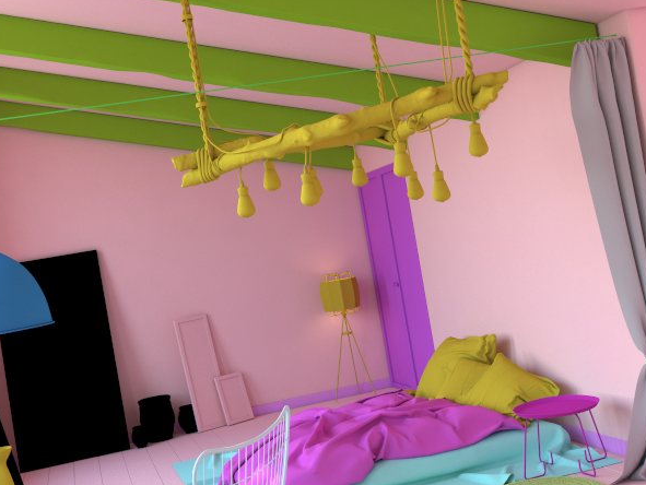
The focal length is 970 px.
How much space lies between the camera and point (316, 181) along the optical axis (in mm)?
5751

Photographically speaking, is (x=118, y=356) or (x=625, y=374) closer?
(x=625, y=374)

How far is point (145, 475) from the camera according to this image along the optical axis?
29.4ft

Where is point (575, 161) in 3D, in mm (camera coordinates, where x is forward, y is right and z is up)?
(6795, 1778, 573)

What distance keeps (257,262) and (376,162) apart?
1.85m

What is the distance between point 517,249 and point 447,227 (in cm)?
143

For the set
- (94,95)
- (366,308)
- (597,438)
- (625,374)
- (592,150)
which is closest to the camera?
(592,150)

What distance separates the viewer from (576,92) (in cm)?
596

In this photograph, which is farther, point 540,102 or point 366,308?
point 366,308

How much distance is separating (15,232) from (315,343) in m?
3.63

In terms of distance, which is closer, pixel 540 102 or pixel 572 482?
pixel 572 482

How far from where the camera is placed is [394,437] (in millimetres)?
7036

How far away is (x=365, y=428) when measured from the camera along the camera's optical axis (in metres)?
7.19

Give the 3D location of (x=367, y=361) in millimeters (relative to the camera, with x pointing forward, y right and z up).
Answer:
(11674, 541, -1427)

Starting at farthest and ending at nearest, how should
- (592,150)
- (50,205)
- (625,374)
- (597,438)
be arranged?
(50,205) → (597,438) → (625,374) → (592,150)

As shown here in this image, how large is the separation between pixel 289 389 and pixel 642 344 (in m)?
6.01

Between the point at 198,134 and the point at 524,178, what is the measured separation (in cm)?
473

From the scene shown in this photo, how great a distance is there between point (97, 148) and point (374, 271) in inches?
139

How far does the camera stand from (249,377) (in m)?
11.3

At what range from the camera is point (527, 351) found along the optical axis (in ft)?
26.3

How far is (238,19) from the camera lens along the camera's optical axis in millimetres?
6838

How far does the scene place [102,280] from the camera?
10.9 metres

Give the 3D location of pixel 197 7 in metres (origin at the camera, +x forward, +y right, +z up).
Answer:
(6.64, -0.86, 1.61)
